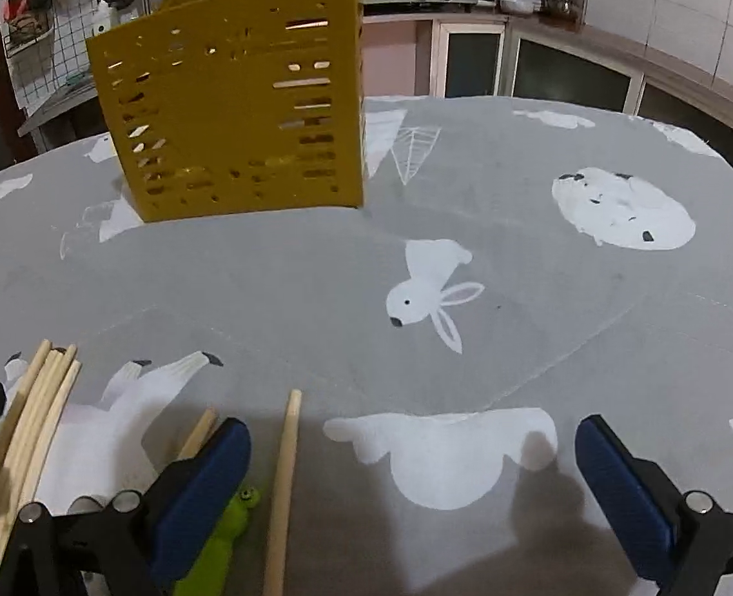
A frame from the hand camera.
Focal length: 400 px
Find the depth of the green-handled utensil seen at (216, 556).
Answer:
roughly 9.5 centimeters
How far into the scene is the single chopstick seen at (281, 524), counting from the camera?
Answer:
roughly 10.7 centimeters
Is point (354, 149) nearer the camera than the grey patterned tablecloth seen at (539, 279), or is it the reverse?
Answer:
the grey patterned tablecloth seen at (539, 279)
